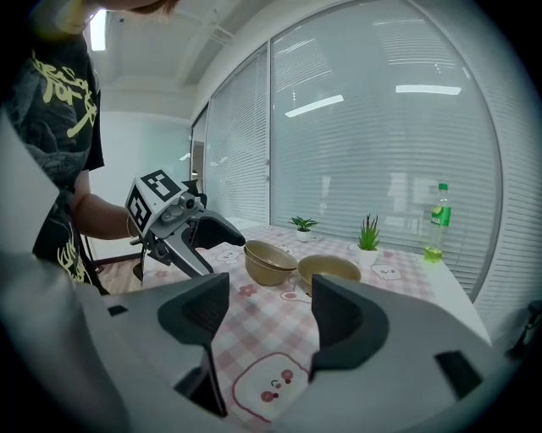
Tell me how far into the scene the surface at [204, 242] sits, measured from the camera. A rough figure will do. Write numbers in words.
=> Twenty-six centimetres.
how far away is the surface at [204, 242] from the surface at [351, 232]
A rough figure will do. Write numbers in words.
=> Fifty-five centimetres.
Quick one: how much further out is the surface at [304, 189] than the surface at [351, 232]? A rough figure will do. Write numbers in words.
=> Twelve centimetres.
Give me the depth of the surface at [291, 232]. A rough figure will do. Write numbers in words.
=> Sixty-two centimetres.
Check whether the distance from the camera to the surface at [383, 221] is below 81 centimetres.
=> Yep.
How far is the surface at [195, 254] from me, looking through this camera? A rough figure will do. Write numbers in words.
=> Sixteen centimetres.
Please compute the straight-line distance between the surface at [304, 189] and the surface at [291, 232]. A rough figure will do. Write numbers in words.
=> Twenty-three centimetres.
